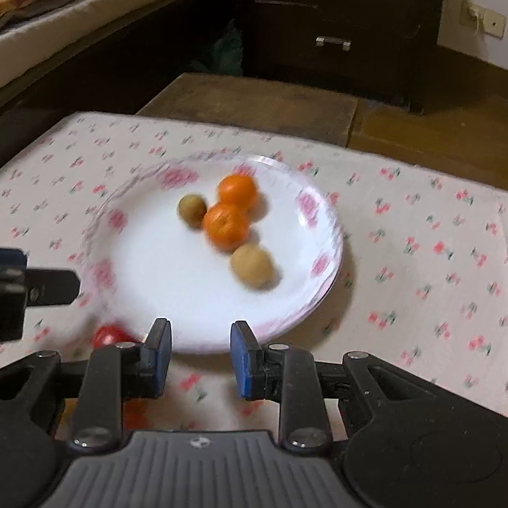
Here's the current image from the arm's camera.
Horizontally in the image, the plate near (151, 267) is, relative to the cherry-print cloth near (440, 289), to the left.
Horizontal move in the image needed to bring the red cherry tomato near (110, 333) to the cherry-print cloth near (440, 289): right.
